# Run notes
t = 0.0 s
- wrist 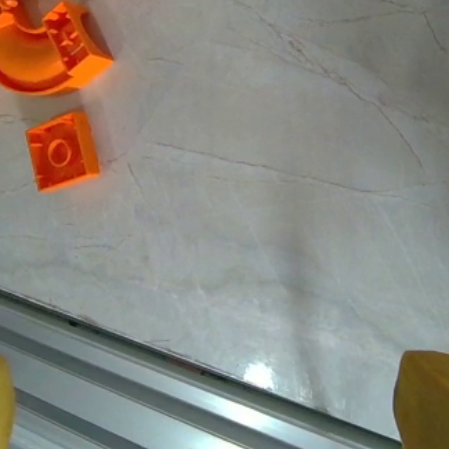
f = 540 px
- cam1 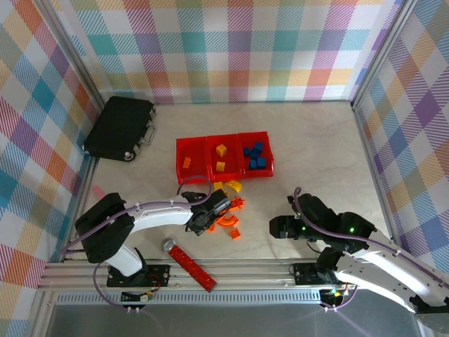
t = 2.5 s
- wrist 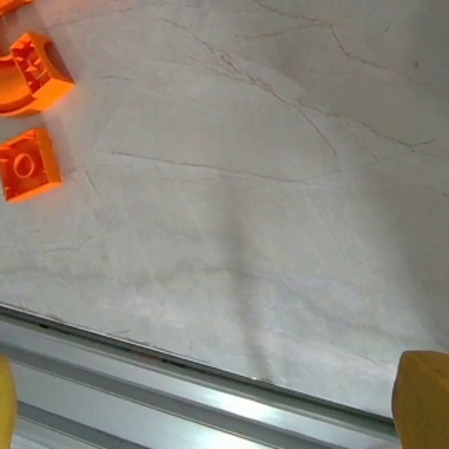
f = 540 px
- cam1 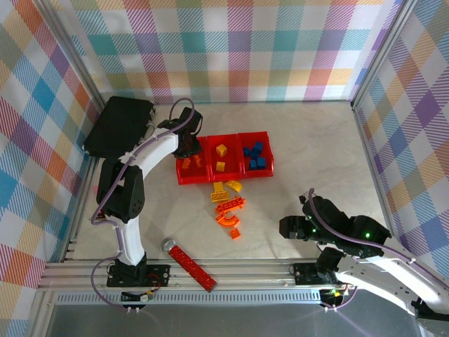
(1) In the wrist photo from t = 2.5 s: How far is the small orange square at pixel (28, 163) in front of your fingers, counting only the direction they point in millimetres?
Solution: 194
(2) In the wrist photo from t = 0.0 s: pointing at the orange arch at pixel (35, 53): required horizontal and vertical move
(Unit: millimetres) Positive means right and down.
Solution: [-80, -10]
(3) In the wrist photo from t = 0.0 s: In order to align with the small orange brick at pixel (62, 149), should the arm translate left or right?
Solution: left
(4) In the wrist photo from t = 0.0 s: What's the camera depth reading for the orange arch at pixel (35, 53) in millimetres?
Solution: 266
